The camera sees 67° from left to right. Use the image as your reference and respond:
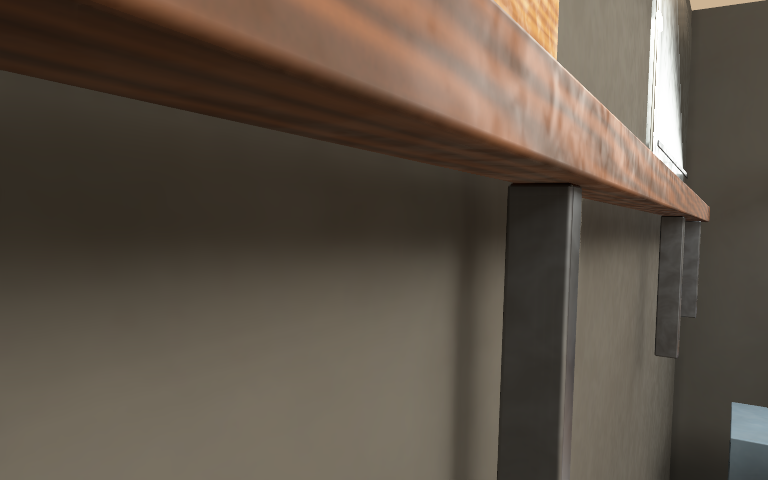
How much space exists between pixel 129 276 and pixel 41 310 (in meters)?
0.040

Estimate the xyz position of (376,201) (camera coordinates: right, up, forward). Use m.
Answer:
(-0.006, 0.029, 0.441)

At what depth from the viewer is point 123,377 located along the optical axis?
0.862 ft

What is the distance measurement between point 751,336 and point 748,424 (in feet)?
2.554

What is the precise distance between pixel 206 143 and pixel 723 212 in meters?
3.087

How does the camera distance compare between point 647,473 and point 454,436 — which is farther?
point 647,473

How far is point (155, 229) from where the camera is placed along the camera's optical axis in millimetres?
274

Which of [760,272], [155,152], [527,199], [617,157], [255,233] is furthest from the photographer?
[760,272]

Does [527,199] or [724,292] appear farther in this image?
[724,292]

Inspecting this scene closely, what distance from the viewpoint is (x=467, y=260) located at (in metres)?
0.596

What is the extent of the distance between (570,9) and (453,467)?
69.8 cm

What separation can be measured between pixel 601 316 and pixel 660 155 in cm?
86.1

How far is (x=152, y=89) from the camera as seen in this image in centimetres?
18.3

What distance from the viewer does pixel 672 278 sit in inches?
64.57

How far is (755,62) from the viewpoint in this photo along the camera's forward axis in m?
2.771

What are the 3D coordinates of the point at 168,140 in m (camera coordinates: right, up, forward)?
(-0.102, 0.047, 0.278)

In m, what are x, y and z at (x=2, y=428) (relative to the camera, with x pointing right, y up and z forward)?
(-0.143, -0.071, 0.220)

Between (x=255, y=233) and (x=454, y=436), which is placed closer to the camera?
(x=255, y=233)

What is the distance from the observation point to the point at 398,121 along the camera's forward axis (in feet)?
0.746

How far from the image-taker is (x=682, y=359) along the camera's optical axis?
2.946m

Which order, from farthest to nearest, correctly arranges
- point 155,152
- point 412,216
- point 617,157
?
point 617,157 → point 412,216 → point 155,152

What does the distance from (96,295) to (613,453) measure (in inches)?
57.48

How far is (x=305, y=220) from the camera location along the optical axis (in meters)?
0.369
